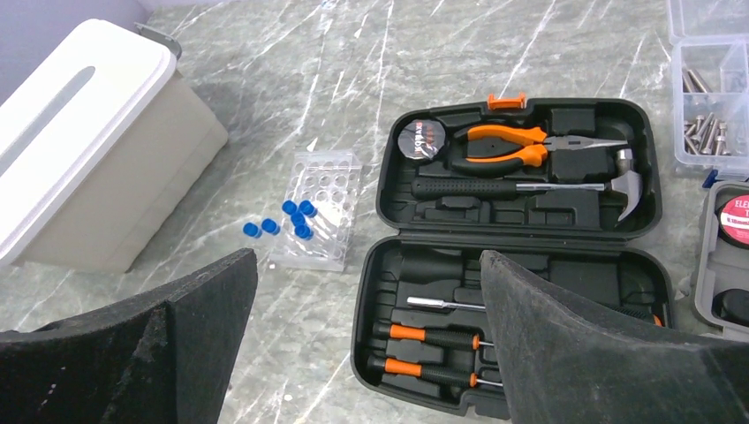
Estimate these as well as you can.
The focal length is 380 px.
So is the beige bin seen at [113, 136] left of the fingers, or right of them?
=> That's left.
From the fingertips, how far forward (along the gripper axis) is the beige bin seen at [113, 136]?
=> Close to 23.6 centimetres.
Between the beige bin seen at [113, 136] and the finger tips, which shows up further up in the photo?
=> In the photo, the beige bin seen at [113, 136] appears further up.
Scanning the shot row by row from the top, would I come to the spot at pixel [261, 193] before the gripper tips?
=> Yes.
